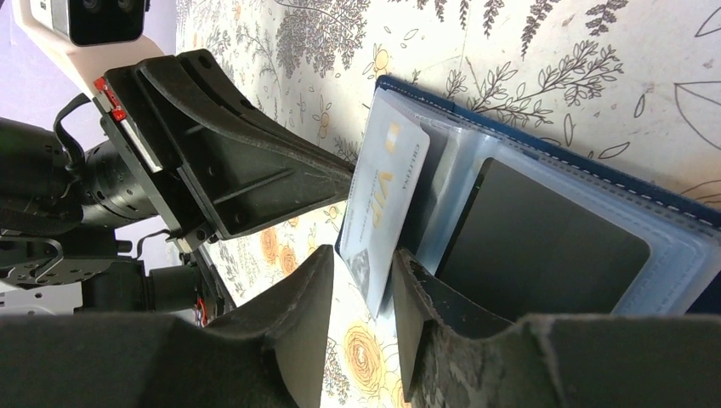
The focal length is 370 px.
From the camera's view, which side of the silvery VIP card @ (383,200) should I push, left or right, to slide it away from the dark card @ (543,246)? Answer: right
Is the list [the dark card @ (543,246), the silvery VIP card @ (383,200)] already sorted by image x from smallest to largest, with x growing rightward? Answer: no
